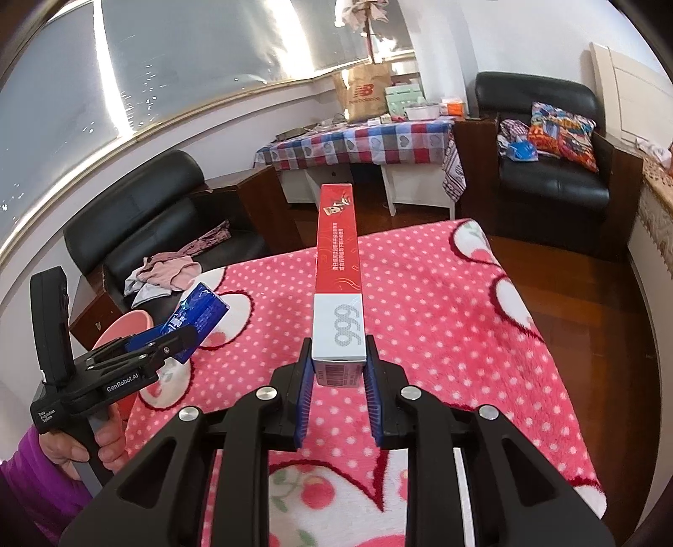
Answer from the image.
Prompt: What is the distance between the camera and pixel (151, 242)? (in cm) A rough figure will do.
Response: 94 centimetres.

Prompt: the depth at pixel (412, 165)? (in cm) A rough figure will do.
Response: Roughly 117 centimetres.

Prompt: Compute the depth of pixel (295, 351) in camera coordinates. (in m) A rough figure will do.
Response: I'd say 0.28 metres.

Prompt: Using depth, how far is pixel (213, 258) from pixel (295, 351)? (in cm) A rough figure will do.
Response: It comes to 68 centimetres.

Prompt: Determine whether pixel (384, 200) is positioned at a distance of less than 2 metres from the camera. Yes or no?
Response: yes

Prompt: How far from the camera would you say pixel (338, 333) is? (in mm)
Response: Approximately 110 millimetres.

